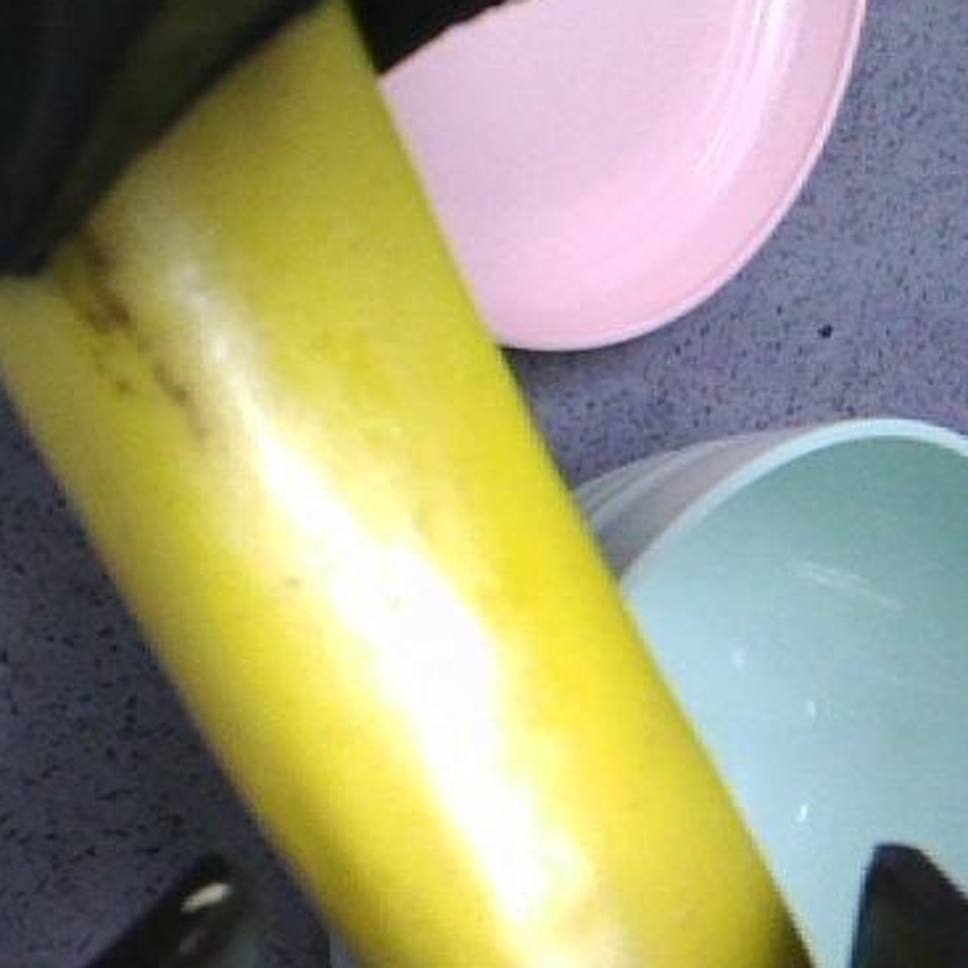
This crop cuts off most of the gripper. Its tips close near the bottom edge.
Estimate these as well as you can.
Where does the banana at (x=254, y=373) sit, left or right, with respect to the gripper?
Left.

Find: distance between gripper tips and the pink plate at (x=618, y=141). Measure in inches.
Roughly 9.2 inches.

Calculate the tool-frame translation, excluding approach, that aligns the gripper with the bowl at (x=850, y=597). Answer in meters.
0.080 meters right / 0.048 meters down.

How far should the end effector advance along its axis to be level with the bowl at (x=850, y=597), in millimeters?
Roughly 211 millimeters.

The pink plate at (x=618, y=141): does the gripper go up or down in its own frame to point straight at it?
Up.

